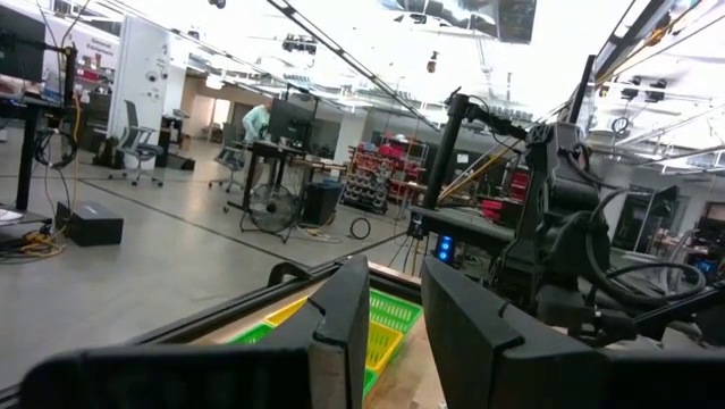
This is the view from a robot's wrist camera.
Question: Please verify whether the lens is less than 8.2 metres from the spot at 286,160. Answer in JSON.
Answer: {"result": true}

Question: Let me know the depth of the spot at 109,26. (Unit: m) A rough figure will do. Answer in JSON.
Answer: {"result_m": 4.1}

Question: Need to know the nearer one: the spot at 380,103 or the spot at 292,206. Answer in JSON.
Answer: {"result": "spot at 292,206"}

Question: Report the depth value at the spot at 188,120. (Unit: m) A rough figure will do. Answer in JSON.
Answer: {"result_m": 5.1}

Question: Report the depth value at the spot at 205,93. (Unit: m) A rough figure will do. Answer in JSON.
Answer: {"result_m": 5.1}

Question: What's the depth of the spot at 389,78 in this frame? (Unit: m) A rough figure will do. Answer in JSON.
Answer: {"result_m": 4.8}

